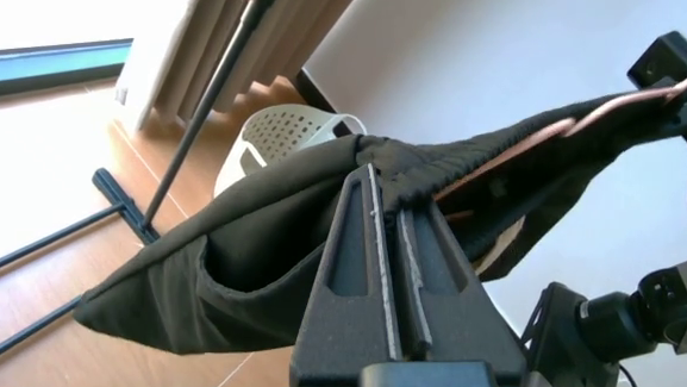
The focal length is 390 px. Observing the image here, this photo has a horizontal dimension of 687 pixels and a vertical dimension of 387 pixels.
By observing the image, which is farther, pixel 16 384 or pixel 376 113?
pixel 376 113

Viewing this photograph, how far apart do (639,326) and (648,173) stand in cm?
88.9

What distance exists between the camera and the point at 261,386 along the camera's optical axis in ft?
3.47

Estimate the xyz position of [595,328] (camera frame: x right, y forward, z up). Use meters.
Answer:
(0.355, 0.529, -0.189)

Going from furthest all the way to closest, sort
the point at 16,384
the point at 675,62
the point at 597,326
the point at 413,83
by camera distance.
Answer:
the point at 413,83 → the point at 16,384 → the point at 597,326 → the point at 675,62

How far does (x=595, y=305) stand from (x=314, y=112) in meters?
0.93

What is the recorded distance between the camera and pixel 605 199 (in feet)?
4.08

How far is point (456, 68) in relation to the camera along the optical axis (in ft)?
4.61

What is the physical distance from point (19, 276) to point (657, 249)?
5.698 ft

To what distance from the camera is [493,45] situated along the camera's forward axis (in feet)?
4.31

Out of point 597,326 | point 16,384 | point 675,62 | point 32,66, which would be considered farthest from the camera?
point 32,66

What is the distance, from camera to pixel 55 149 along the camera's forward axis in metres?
1.03

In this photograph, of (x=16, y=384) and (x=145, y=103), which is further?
(x=145, y=103)

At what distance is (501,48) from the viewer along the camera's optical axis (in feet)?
4.27

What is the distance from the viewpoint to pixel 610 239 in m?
1.27

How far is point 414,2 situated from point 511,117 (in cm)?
55.0

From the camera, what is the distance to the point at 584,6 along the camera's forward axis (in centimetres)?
114.1

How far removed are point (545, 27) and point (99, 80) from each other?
1413 mm

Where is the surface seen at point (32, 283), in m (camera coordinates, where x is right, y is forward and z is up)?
(-0.680, 0.858, -0.198)

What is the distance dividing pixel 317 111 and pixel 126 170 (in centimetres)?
58.1

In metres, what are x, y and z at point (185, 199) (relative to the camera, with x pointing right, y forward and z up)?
(-0.483, 1.195, -0.018)

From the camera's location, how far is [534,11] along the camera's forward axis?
3.993 feet

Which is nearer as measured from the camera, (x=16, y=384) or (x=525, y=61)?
(x=16, y=384)
